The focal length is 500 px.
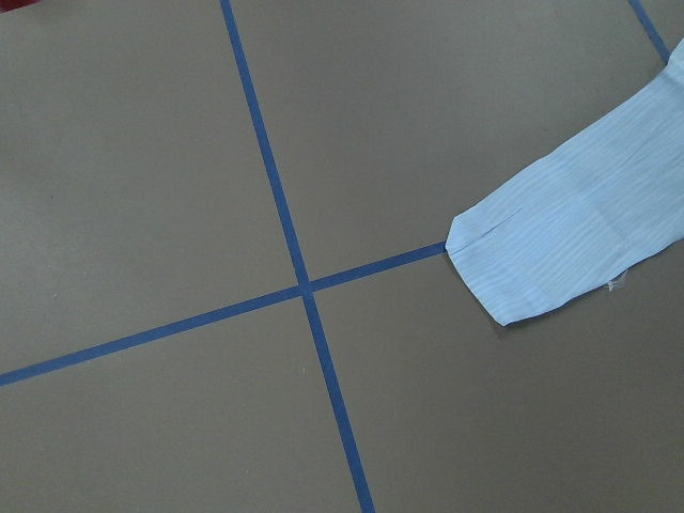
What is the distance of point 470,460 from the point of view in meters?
0.39

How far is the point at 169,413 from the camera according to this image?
0.42 m

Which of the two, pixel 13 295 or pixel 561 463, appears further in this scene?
pixel 13 295

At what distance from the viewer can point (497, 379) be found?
16.08 inches

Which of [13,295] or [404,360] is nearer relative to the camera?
[404,360]

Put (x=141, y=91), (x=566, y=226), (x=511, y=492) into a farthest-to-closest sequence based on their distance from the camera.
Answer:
1. (x=141, y=91)
2. (x=566, y=226)
3. (x=511, y=492)

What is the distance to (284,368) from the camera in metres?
0.42

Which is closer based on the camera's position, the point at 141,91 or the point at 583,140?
the point at 583,140

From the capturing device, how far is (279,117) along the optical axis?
488mm

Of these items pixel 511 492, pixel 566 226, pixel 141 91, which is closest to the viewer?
pixel 511 492

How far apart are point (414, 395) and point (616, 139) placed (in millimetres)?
301

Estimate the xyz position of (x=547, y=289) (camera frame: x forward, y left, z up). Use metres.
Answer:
(0.423, -0.175, -0.025)

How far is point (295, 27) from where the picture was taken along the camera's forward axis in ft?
1.69

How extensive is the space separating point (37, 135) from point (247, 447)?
0.37 m

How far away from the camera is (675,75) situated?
475 millimetres

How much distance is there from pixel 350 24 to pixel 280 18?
0.241 feet

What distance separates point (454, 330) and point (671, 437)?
185 millimetres

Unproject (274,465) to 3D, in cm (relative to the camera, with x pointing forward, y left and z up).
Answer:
(39.9, 5.5, -16.6)

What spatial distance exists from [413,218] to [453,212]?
3.7 cm

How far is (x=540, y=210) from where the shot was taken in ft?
1.46

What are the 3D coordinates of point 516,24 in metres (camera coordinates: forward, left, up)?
(0.503, -0.176, 0.239)

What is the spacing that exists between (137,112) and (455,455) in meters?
0.44

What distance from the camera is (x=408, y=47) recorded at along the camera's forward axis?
0.50 m
